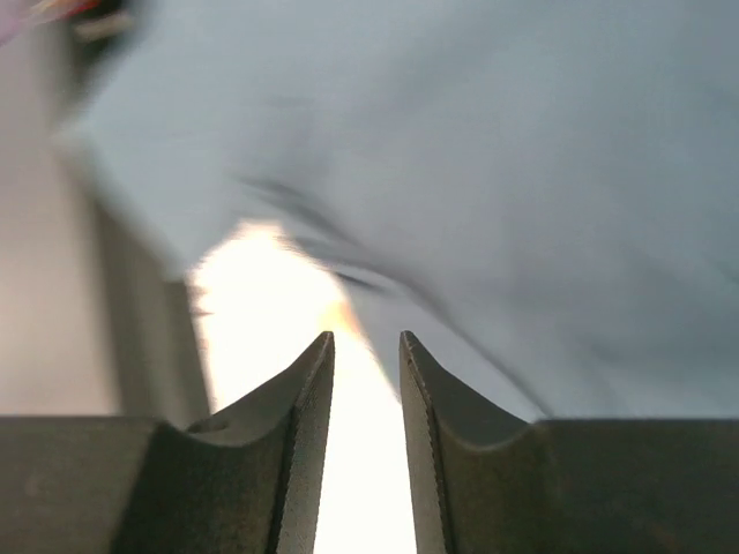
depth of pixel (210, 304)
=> Depth: 0.370 m.
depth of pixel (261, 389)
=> Depth: 0.095 m.
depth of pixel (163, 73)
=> Depth: 0.365 m.
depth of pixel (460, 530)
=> Depth: 0.060 m.
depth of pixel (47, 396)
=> Depth: 0.444 m.
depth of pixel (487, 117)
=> Depth: 0.288 m.
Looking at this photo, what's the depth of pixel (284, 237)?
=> Around 0.343 m.
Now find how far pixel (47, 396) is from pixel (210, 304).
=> I'd say 0.224 m.
